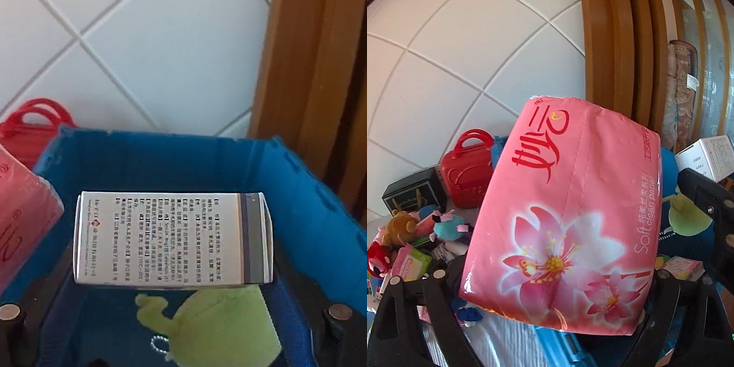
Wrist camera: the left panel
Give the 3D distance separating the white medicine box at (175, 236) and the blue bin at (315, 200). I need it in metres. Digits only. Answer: 0.400
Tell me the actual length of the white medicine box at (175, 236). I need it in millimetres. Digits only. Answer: 61
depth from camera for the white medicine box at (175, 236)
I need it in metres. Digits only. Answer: 0.095
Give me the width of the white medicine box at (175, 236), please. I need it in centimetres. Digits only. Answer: 2.9
